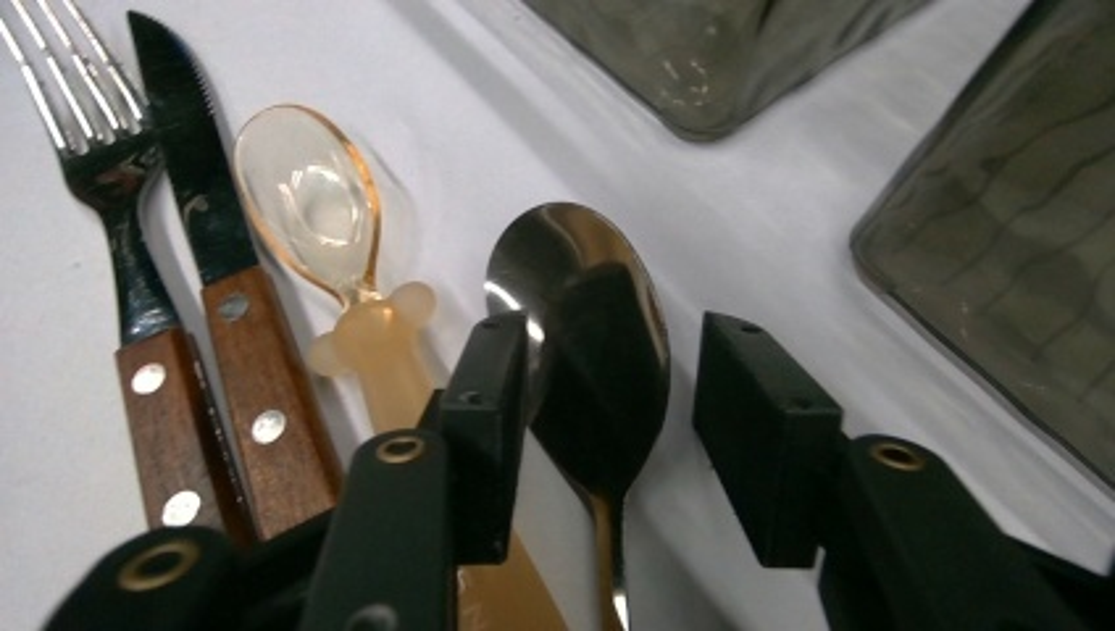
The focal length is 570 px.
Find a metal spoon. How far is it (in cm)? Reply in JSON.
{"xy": [579, 343], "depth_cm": 8.9}
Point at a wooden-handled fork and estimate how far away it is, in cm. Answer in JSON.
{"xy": [119, 287], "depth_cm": 11.9}
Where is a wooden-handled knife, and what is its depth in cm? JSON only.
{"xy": [216, 303], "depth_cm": 11.2}
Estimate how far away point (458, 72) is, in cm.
15.1
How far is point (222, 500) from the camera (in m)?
0.095
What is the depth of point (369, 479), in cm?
6.0
